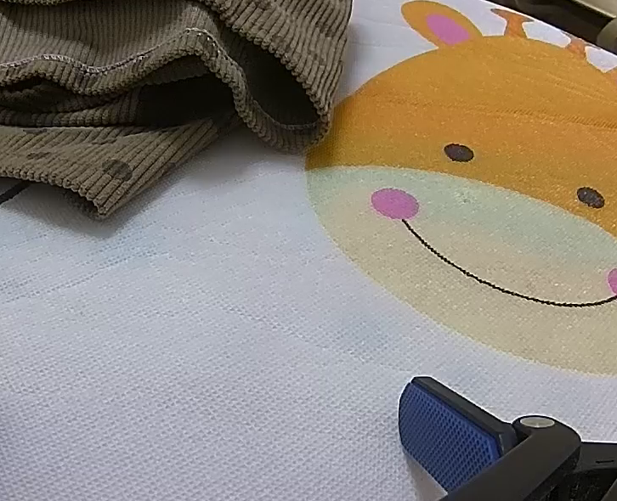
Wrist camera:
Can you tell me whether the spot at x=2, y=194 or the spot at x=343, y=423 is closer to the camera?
the spot at x=343, y=423
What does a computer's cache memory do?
Stores frequently used data for quick access
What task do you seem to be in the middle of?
Probably folding or picking up clothing
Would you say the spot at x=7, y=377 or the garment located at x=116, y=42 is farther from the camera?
the garment located at x=116, y=42
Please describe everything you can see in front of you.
A white textured cloth printed with a smiling orange and cream cartoon animal face with pink cheeks covers most of the view. A crumpled brown ribbed garment with darker spots lies on it at the upper left. Part of a black gripper with a blue textured pad shows at the lower right.
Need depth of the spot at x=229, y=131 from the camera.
259 mm
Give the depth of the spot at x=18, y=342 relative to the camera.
162 mm
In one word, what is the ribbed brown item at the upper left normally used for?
Wearing
